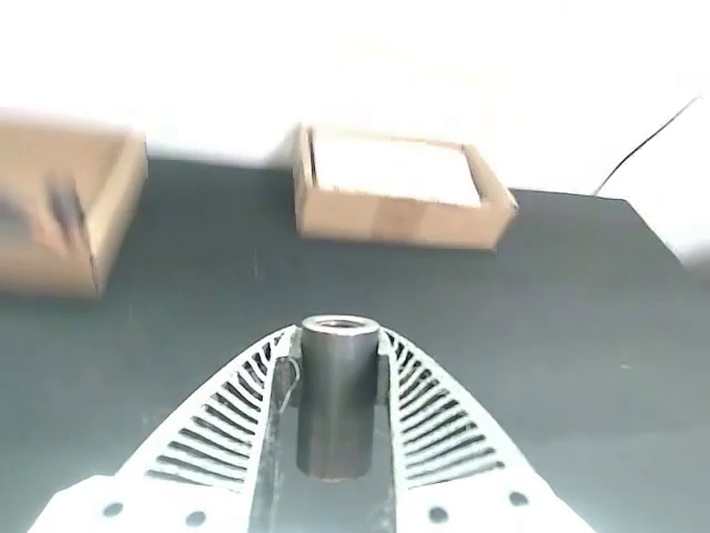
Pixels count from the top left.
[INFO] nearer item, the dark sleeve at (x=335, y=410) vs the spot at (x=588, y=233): the dark sleeve at (x=335, y=410)
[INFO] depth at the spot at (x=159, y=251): 36cm
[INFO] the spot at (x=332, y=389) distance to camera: 12cm
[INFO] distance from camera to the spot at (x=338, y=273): 39cm
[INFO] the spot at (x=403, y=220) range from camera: 43cm
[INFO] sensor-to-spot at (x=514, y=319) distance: 41cm
